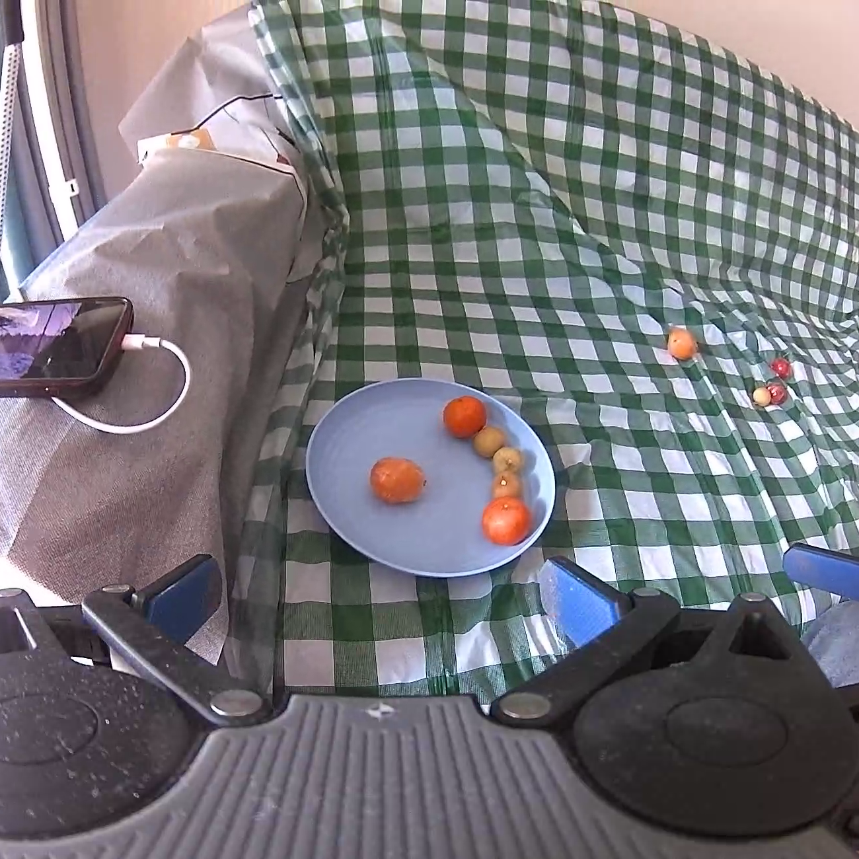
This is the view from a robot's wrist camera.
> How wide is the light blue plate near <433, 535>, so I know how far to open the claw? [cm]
19.5
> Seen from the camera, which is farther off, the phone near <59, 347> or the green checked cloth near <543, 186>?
green checked cloth
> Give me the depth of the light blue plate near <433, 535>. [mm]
358
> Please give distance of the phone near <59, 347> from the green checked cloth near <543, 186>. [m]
0.588
